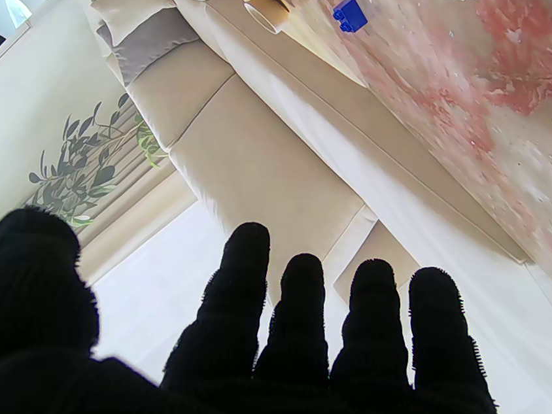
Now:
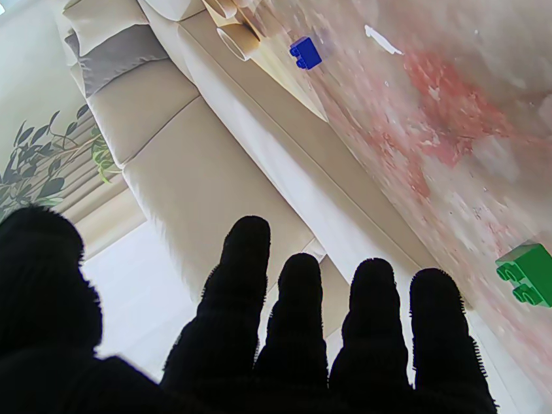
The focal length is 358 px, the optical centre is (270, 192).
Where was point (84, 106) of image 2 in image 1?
[124, 95]
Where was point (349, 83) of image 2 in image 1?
[403, 40]
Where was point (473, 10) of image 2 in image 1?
out of view
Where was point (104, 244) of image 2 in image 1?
[160, 224]
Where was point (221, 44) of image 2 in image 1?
[250, 19]
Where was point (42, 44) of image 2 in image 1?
[76, 39]
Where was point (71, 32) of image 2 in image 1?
[102, 23]
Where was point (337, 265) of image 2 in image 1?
[390, 229]
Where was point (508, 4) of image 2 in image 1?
out of view
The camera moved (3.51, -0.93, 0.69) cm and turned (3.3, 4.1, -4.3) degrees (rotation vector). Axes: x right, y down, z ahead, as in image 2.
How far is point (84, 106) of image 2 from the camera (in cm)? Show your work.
Match in image 1: (124, 95)
Lens distortion: small
Without the rotation = (124, 95) rotated by (-3.3, -4.1, 4.3) degrees = (103, 102)
Parallax in x = 103 - 84 = 19 px
Pixels from centre = 103 - 270 = -167 px
Depth = (focal length * move right - pixels from centre * move ahead) / parallax = (358 * 3.51 - (-167) * 0.69) / 19 = (1256.58 - (-115.23)) / 19 = 1371.81 / 19 = 72.2 cm
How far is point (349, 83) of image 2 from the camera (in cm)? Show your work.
Match in image 1: (403, 40)
Lens distortion: small
Without the rotation = (403, 40) rotated by (-3.3, -4.1, 4.3) degrees = (382, 76)
Parallax in x = 382 - 349 = 33 px
Pixels from centre = 382 - 270 = 112 px
Depth = (focal length * move right - pixels from centre * move ahead) / parallax = (358 * 3.51 - 112 * 0.69) / 33 = (1256.58 - 77.28) / 33 = 1179.3 / 33 = 35.7 cm
